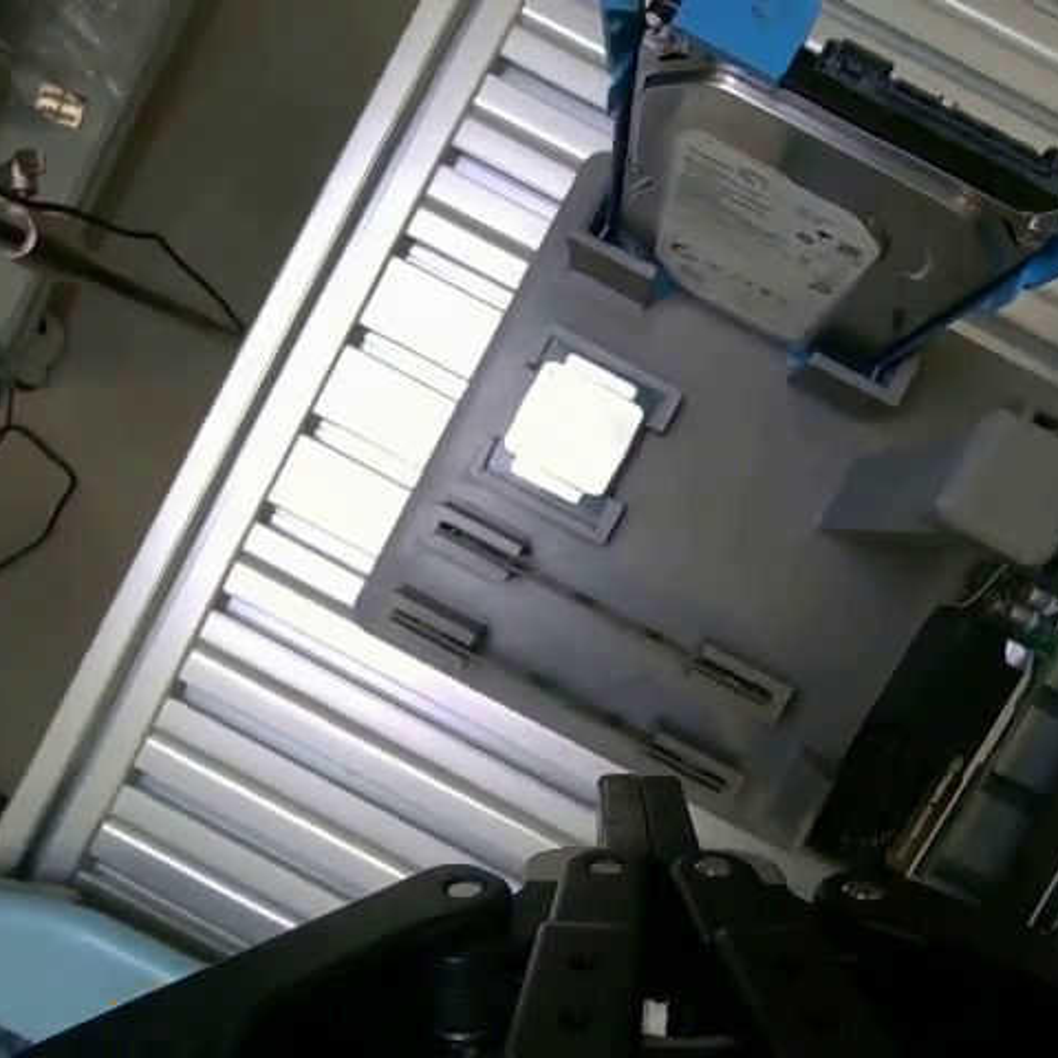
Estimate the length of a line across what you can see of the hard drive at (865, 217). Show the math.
Real span ≈ 9.7 cm
Edge pixels: (636, 97), (991, 283)
Apparent span = √((991 − 636)² + (283 − 97)²) = 401 px
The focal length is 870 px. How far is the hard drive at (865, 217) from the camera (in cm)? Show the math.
Depth = focal length × real span / apparent span = 870 × 9.7 / 401 = 21.0 cm
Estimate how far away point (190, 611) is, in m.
0.347
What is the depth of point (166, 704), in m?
0.349
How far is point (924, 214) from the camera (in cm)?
19.6
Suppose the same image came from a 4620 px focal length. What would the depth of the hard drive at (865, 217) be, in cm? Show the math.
Depth = focal length × real span / apparent span = 4620 × 9.7 / 401 = 111.8 cm
